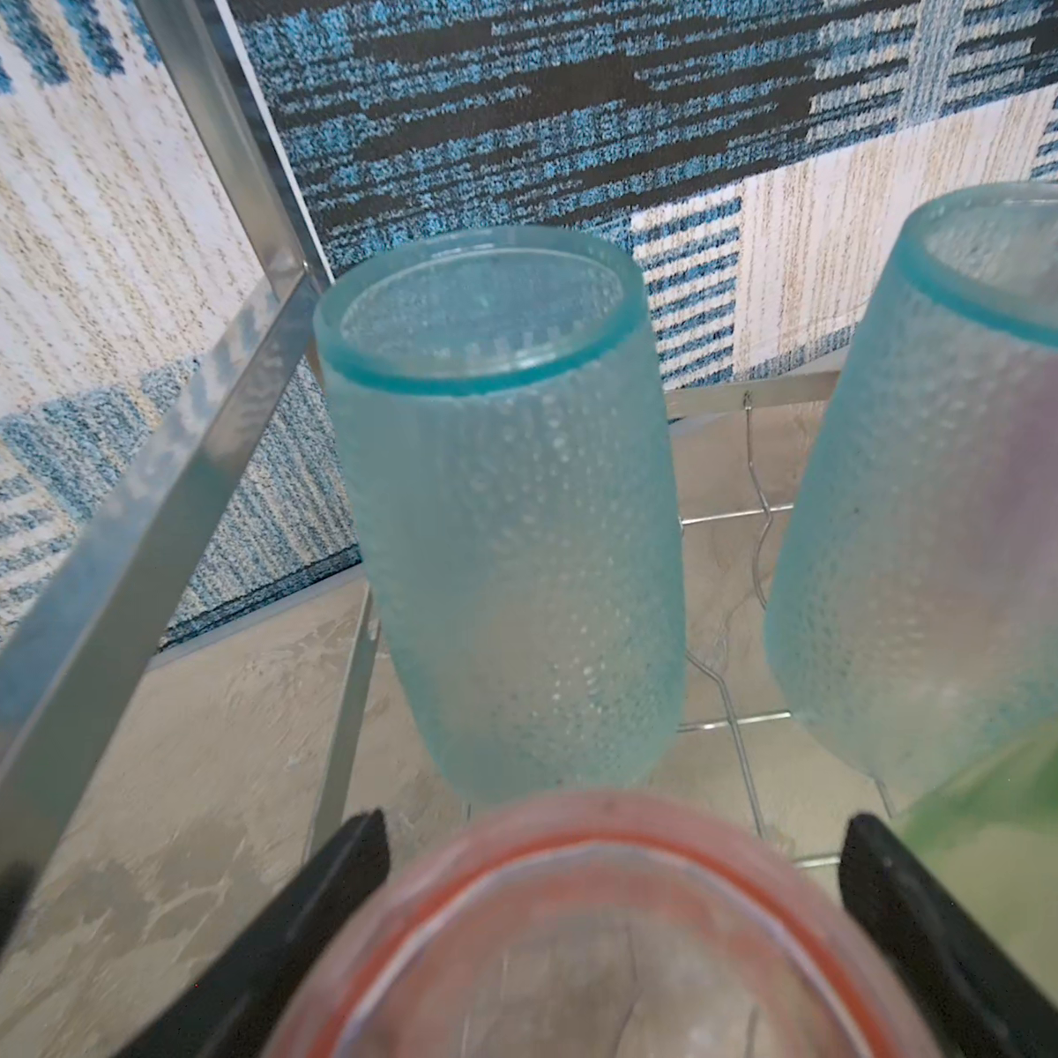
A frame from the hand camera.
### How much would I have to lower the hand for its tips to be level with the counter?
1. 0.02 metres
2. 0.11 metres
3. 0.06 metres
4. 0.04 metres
2

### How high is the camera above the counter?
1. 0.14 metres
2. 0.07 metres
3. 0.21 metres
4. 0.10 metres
3

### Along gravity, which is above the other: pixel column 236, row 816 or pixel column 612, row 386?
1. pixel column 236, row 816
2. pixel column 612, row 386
2

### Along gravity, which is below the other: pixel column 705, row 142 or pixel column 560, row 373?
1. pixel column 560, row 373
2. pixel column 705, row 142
2

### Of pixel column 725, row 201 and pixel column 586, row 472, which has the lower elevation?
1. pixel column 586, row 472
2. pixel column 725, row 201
2

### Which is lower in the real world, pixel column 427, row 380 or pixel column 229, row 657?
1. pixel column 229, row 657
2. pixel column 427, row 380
1

